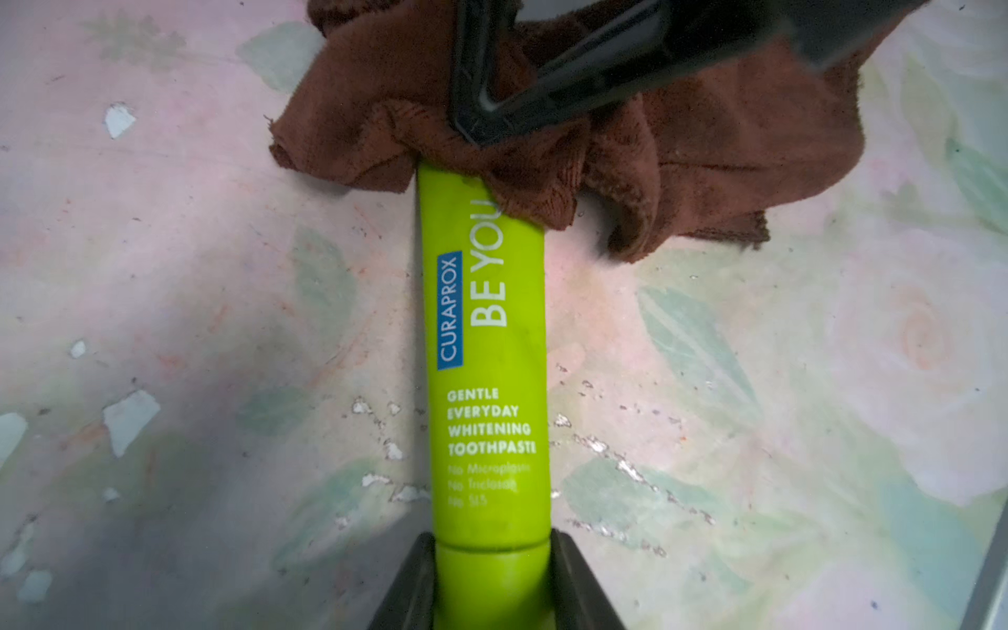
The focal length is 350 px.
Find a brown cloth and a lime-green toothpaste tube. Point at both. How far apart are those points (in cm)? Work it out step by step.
Brown cloth: pixel (743, 138), depth ~ 11.4 cm
Lime-green toothpaste tube: pixel (484, 279), depth ~ 9.4 cm
Offset across the image ~ 9.5 cm
Depth offset = 11.4 - 9.4 = 2.0 cm
Straight-line distance = sqrt(offset across the image**2 + depth offset**2) = sqrt(9.5**2 + 2.0**2) = 9.7 cm
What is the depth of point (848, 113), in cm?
12.0
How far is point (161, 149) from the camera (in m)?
0.115
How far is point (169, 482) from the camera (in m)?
0.095
